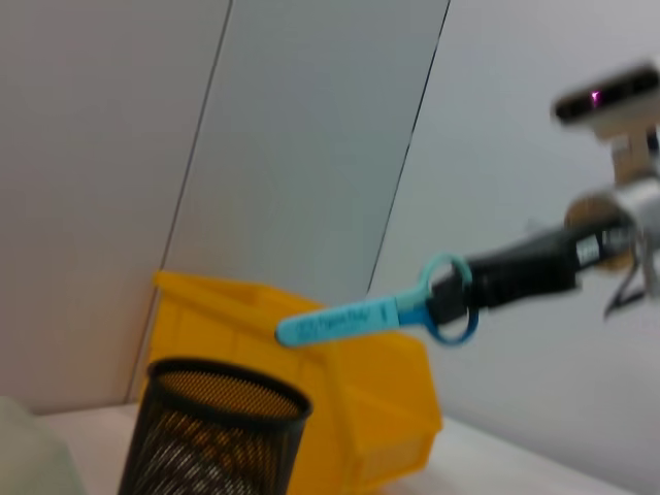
**Question:** Check which of the surface at [490, 21] and the surface at [311, 102] is farther from the camera.
**Answer:** The surface at [490, 21]

**Question:** For the log: distance between the surface at [588, 67] and the surface at [490, 21]? Give it in inches. Round it.
**Answer:** 6 inches

**Question:** Give the 3D distance separating the surface at [94, 465] and the surface at [341, 421]. Give it in inches. Round it.
**Answer:** 7 inches

**Question:** Give the depth of the surface at [94, 465] relative to the camera. Give it in inches. Round it.
**Answer:** 16 inches

**Question:** How far from the camera would you say the surface at [141, 186] is? Give it in inches. Round it.
**Answer:** 20 inches

